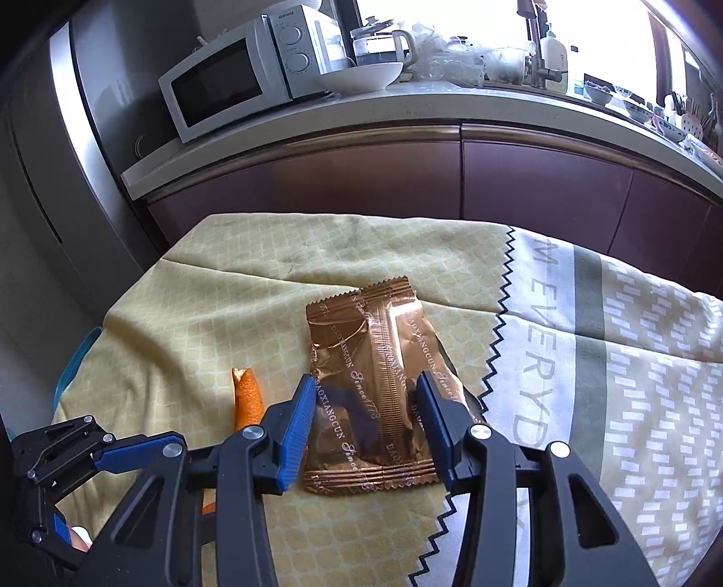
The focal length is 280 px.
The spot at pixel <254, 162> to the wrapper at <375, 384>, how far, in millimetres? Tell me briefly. 463 mm
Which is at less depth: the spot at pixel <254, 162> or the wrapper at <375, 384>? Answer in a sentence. The closer one is the wrapper at <375, 384>.
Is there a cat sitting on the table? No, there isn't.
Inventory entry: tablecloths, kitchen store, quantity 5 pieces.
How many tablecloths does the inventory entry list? The entry lists 5 pieces.
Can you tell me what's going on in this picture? A black and blue gripper is reaching toward a shiny brown packet on a cloth-covered table, with a kitchen counter in the background.
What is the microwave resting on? The microwave is on the kitchen counter.
